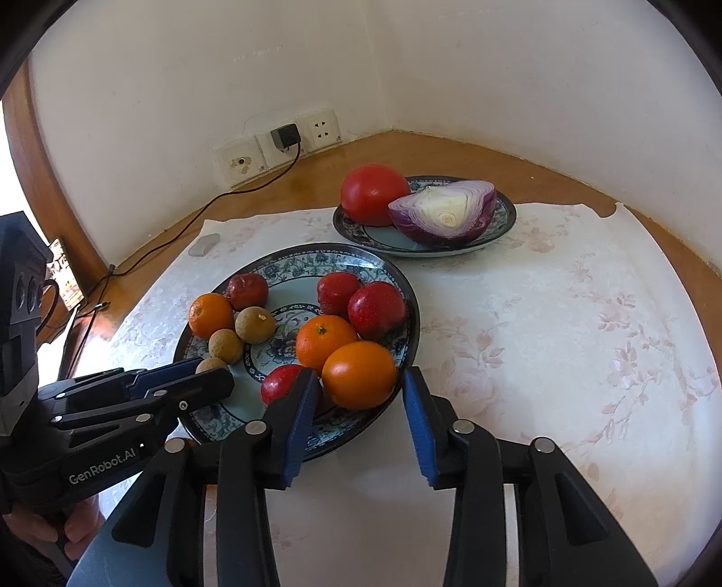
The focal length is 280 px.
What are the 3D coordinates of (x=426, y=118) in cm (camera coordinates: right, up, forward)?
(14.1, 39.7, 49.3)

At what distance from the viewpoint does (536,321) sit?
154 mm

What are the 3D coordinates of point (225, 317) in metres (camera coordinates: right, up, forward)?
(-0.095, -0.010, 0.178)

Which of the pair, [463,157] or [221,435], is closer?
[221,435]

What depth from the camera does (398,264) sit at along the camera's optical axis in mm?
216

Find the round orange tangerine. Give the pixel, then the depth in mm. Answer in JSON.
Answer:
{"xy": [360, 374], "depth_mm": 107}

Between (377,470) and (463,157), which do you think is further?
(463,157)

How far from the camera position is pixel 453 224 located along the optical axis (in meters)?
0.17

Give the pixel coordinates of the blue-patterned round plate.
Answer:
(406, 289)

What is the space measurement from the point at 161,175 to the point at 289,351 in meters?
0.50

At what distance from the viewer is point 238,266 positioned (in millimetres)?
268

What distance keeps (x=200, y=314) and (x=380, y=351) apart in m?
0.13

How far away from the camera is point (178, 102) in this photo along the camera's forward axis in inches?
13.10

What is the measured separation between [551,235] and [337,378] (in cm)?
22.7

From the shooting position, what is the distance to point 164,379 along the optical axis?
0.451 feet

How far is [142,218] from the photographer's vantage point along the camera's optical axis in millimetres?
417

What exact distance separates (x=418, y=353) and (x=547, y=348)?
0.08m

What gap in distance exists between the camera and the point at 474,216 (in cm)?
16.8
